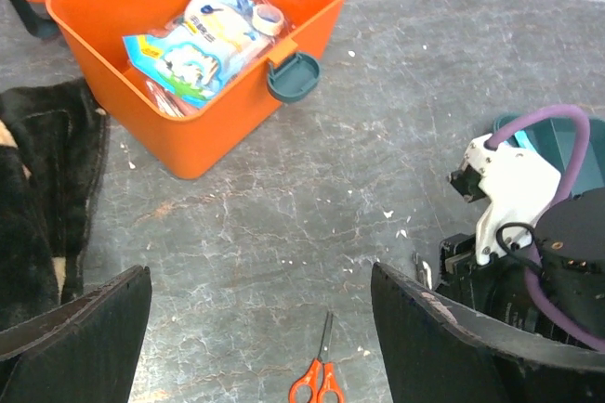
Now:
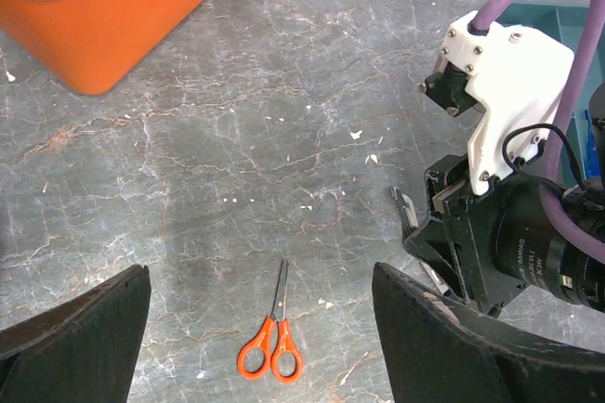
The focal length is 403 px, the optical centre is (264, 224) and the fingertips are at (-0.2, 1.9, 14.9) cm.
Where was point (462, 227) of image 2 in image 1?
[465, 287]
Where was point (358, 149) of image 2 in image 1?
[390, 225]
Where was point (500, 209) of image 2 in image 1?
[496, 279]
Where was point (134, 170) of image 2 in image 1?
[215, 235]
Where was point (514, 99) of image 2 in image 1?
[513, 197]
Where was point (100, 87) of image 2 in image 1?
[194, 174]
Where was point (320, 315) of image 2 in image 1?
[359, 361]
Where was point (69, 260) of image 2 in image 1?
[162, 302]
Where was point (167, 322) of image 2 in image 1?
[234, 357]
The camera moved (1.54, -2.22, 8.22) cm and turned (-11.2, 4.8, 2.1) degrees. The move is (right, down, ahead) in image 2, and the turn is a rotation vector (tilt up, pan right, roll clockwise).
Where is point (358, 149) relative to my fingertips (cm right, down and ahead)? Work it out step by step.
Match in image 1: (390, 225)
Lens distortion: small
Without the rotation = (390, 225) rotated by (11.2, -4.8, -2.1) degrees = (354, 142)
Shift in y = 142 - 149 = -7 px, too small to triangulate
Estimated depth: about 33.8 cm
Right of the camera = (x - centre x) * depth / focal length = (358 - 264) * 33.8 / 403 = 7.9 cm
Down from the camera = (y - centre y) * depth / focal length = (149 - 224) * 33.8 / 403 = -6.3 cm
Offset = (right, down, depth) - fingertips = (7.9, -6.3, 33.8) - (-0.2, 1.9, 14.9) = (8.1, -8.2, 18.9) cm
Between the fingers? no
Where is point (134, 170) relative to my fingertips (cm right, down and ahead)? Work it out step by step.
Match in image 1: (215, 235)
Lens distortion: small
Without the rotation = (215, 235) rotated by (11.2, -4.8, -2.1) degrees = (178, 158)
Shift in x = 178 - 134 = 44 px
Pixels from centre = 178 - 264 = -86 px
Depth = (focal length * move right - pixels from centre * move ahead) / shift = (403 * 1.54 - (-86) * 8.22) / 44 = (620.62 - (-706.92)) / 44 = 1327.54 / 44 = 30.2 cm
Right of the camera = (x - centre x) * depth / focal length = (134 - 264) * 30.2 / 403 = -9.7 cm
Down from the camera = (y - centre y) * depth / focal length = (170 - 224) * 30.2 / 403 = -4.0 cm
Offset = (right, down, depth) - fingertips = (-9.7, -4.0, 30.2) - (-0.2, 1.9, 14.9) = (-9.5, -5.9, 15.3) cm
Between the fingers? no
